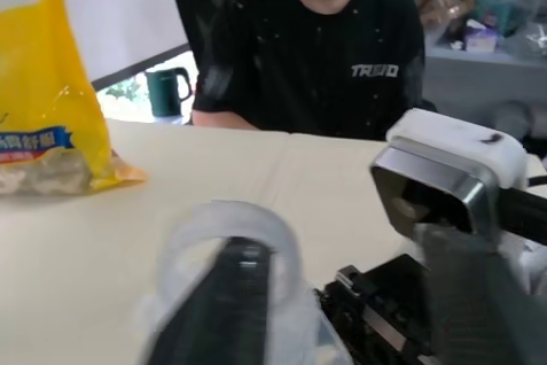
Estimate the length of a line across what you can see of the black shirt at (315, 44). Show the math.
True size ≈ 43.6 cm
Edges: (210, 34), (423, 56)
Size in pixels = √((423 − 210)² + (56 − 34)²) = 214 px
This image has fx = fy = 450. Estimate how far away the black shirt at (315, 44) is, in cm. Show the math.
Depth = focal length × true size / size in pixels = 450 × 43.6 / 214 = 91.7 cm
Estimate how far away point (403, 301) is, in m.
0.178
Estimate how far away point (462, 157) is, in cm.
14.0
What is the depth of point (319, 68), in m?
0.894
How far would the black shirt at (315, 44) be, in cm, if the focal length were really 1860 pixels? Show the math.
Depth = focal length × true size / size in pixels = 1860 × 43.6 / 214 = 379.0 cm
